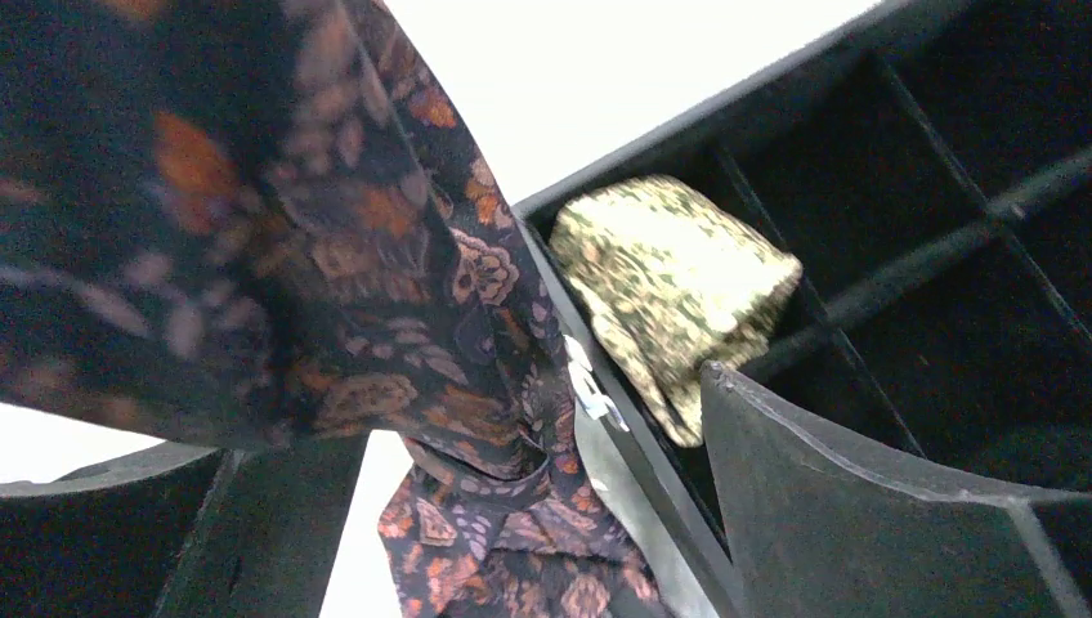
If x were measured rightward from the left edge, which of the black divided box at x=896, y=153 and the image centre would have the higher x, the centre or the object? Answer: the object
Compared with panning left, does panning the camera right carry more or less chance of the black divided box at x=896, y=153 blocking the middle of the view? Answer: more
